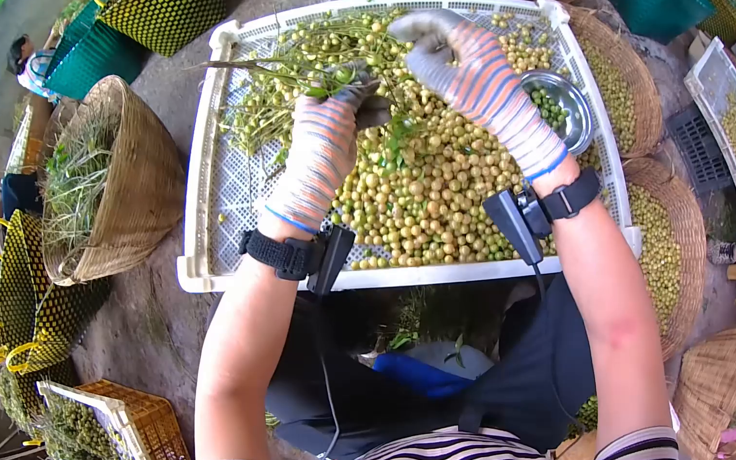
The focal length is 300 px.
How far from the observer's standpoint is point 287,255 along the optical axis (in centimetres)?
23.4

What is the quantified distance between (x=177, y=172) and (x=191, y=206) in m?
0.378

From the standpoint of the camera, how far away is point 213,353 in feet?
0.714

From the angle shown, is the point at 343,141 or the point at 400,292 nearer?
the point at 343,141

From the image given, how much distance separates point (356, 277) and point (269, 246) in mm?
217

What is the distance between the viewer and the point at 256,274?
9.11 inches

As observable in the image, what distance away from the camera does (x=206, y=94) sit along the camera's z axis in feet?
1.711

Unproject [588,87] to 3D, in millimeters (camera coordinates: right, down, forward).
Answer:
(446, -300, 435)

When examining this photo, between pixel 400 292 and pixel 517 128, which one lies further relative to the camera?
pixel 400 292

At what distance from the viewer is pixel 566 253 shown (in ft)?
0.737

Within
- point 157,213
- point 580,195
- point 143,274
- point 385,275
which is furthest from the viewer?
point 143,274

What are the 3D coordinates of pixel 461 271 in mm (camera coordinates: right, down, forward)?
(134, 59, 411)

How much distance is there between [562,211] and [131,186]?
2.572ft

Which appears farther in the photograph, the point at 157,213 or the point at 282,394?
the point at 157,213

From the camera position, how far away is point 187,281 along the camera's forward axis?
0.434m

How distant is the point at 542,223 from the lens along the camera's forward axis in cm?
21.4

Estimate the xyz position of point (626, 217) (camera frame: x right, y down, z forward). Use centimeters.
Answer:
(47.1, -3.2, 39.4)

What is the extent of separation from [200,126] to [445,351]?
665 millimetres

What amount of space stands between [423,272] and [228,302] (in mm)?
274

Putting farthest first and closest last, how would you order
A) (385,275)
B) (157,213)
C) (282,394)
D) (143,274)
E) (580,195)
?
(143,274)
(157,213)
(385,275)
(282,394)
(580,195)

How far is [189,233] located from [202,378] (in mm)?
339

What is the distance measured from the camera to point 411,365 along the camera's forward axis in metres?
0.518

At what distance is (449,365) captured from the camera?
1.754 ft
